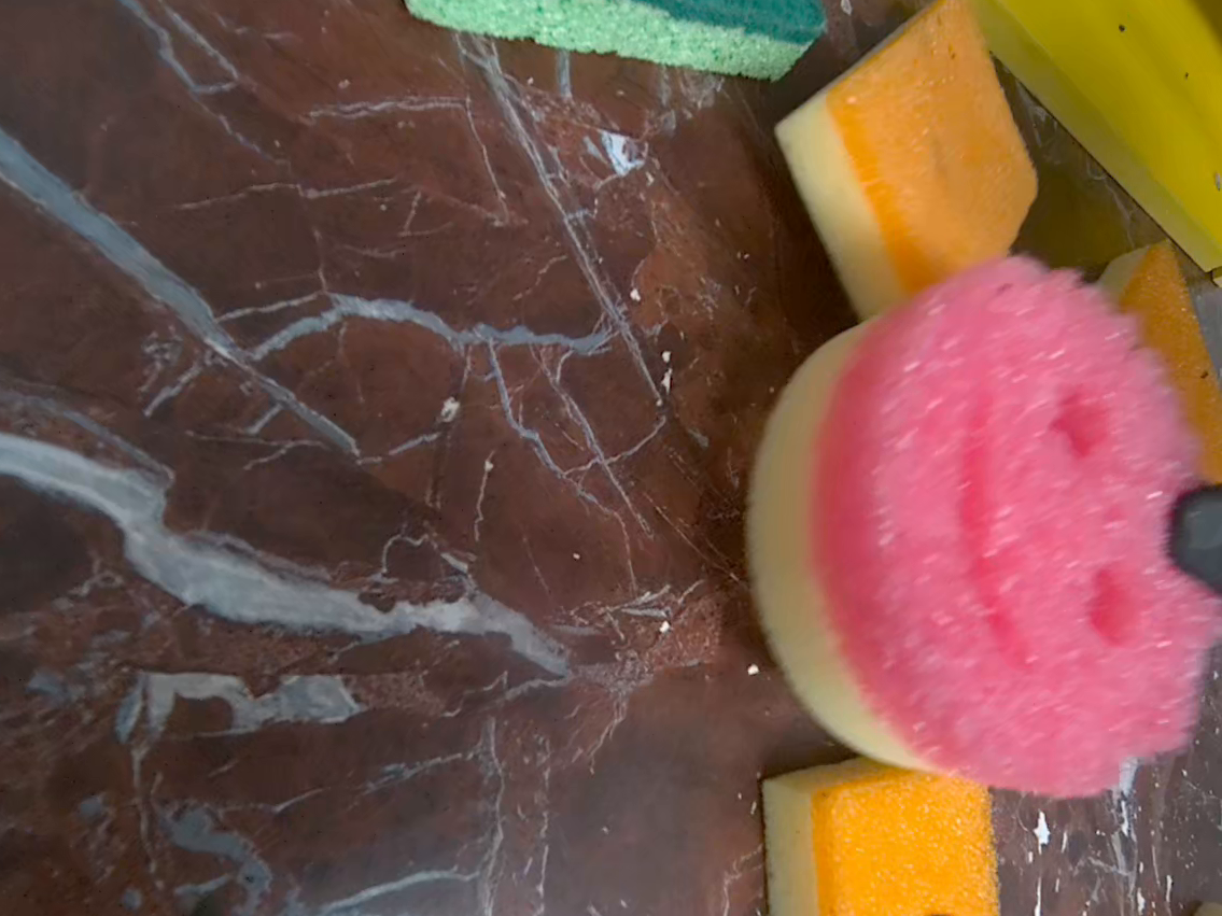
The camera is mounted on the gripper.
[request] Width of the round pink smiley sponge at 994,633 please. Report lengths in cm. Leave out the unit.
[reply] 9.5
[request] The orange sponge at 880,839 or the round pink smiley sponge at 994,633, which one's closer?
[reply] round pink smiley sponge
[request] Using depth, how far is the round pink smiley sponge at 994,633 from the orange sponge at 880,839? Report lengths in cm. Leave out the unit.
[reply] 6.5
